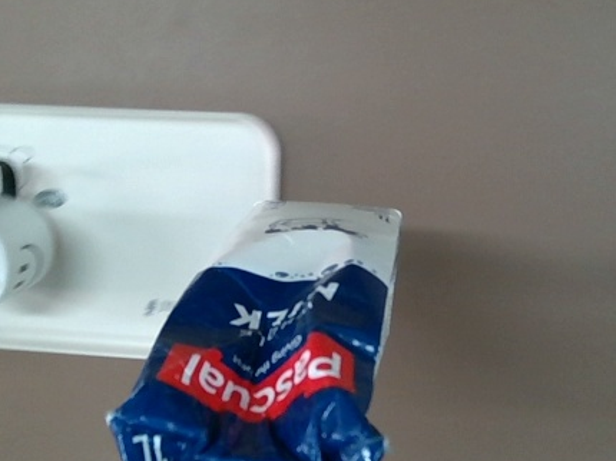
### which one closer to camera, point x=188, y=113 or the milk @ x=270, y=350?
the milk @ x=270, y=350

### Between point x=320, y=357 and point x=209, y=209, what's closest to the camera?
point x=320, y=357

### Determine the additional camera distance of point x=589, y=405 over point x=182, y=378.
about 38.2 cm

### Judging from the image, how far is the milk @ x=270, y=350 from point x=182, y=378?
about 2.2 cm

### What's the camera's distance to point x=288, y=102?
about 46.3 cm

